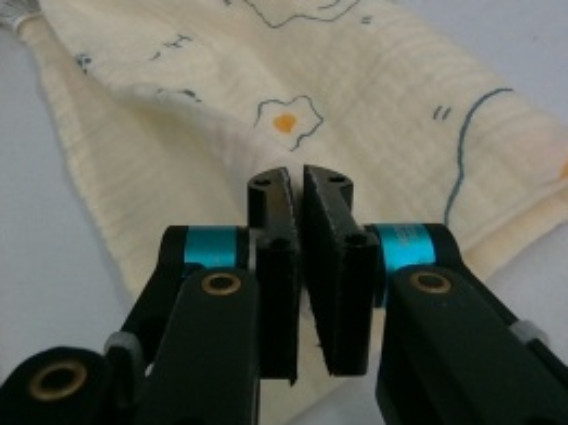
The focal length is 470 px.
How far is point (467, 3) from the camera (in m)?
0.201
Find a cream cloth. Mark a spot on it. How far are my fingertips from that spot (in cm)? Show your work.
Where the fingertips would meet: pixel (283, 217), depth ≈ 11.2 cm
Cream cloth: pixel (235, 66), depth ≈ 20.6 cm
Ahead = object depth - fingertip depth = 20.6 - 11.2 = 9.4 cm
Right of the fingertips ≈ -1.4 cm
Down from the fingertips ≈ -6.1 cm
Straight-line distance = √(ahead² + right² + down²) = √(9.4² + (-1.4)² + (-6.1)²) = 11.3 cm
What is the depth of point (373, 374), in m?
0.127
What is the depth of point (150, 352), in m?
0.071
